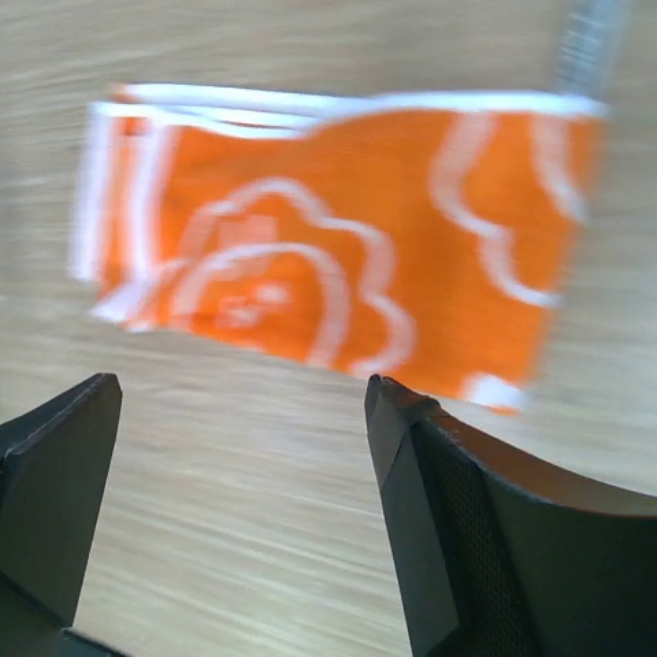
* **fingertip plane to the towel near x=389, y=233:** 0.107 m
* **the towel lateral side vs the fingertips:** right
